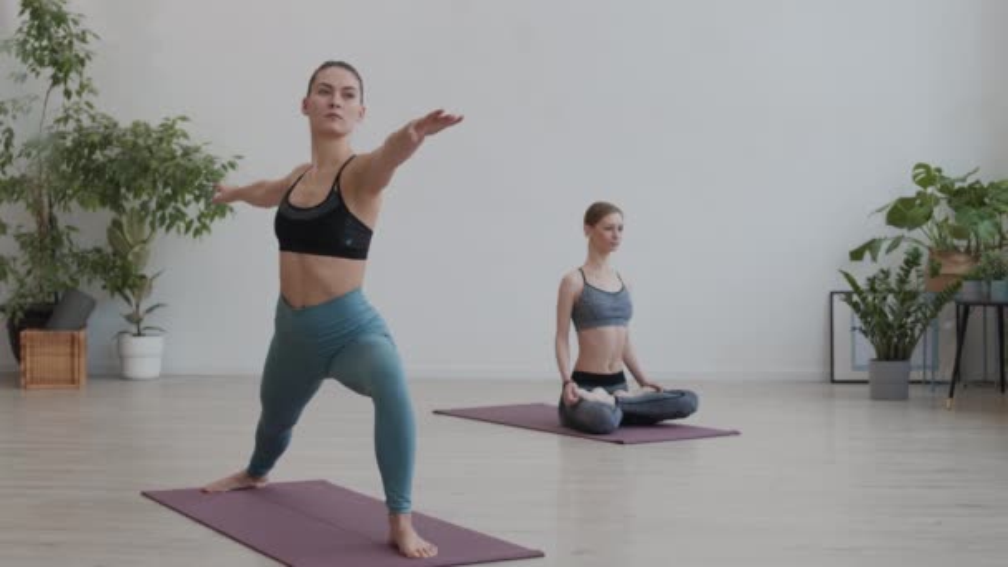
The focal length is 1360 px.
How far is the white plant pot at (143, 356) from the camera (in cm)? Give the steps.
Edge pixels: (140, 335), (140, 379)
True size ~ 24.9 cm
Apparent size = 379 - 335 = 44 px
Distance = focal length * true size / apparent size = 1360 * 24.9 / 44 = 769.6 cm
